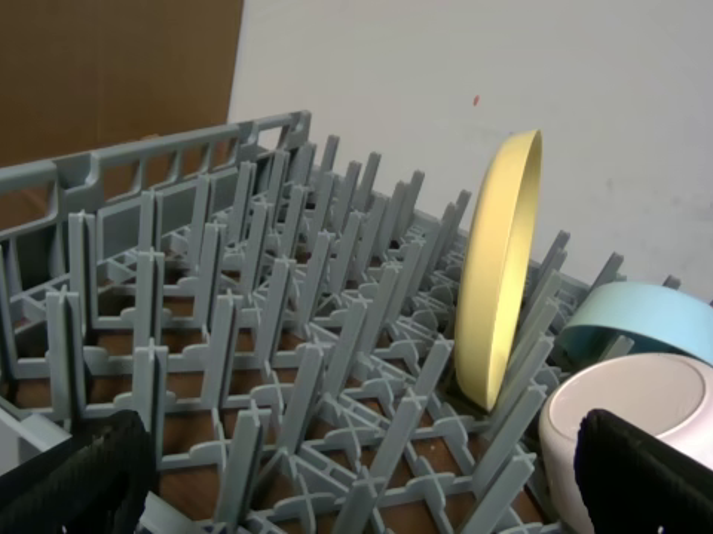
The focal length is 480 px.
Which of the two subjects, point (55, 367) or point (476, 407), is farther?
point (476, 407)

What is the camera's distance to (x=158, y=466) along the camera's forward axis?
0.804ft

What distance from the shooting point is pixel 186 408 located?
0.285 meters

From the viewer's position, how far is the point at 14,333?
0.265 metres

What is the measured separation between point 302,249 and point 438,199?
0.232 meters

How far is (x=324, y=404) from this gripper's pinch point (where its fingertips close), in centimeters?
21.1

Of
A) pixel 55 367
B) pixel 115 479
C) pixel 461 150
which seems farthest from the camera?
pixel 461 150

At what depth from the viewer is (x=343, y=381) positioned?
300 mm

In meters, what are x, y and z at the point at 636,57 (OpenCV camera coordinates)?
(0.285, -0.214, 0.486)

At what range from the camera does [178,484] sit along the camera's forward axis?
0.246 m

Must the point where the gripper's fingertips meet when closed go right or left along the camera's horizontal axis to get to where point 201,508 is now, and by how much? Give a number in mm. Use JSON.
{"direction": "left", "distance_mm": 77}

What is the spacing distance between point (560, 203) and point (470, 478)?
37.8 centimetres

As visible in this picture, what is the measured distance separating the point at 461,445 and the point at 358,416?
67 millimetres

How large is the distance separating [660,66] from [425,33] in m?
0.250

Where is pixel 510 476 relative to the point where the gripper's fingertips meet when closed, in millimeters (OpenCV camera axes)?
(67, 57, 111)

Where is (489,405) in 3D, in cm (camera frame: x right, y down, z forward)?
(8.0, 8.3, 28.9)

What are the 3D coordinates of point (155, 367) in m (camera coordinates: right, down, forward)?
(-0.085, 0.042, 0.203)

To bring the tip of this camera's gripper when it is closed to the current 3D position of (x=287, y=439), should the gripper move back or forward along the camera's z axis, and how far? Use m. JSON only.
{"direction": "forward", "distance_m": 0.165}

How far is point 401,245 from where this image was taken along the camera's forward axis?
0.521 metres

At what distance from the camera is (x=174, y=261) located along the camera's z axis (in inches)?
15.40

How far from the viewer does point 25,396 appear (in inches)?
10.62

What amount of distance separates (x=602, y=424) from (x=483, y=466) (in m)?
0.213

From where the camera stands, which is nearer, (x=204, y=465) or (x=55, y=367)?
(x=55, y=367)

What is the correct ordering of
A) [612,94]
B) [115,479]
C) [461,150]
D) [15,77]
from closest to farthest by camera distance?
1. [115,479]
2. [15,77]
3. [612,94]
4. [461,150]

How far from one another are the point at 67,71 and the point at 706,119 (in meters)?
0.642

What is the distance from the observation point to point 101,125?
0.545 meters

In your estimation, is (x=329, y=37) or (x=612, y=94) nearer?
(x=612, y=94)
